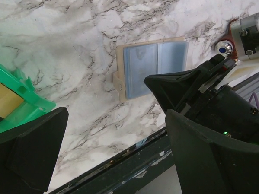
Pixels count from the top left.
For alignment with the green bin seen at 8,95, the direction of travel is left.
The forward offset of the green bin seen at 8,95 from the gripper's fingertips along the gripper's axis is 6 centimetres.
